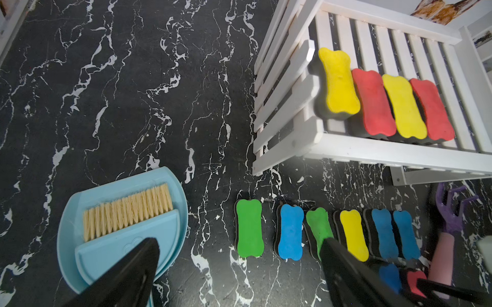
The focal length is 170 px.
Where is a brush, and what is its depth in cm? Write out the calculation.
Location: (119, 212)
Edges: (120, 198), (130, 225)
Size in the image = sqrt((130 - 120)^2 + (225 - 198)^2) = 29 px
True size: about 3.7 cm
Depth = focal length * true size / size in the image = 170 * 3.7 / 29 = 21.7 cm
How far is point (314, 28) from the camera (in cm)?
21.6
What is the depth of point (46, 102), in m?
0.253
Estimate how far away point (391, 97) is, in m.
0.179
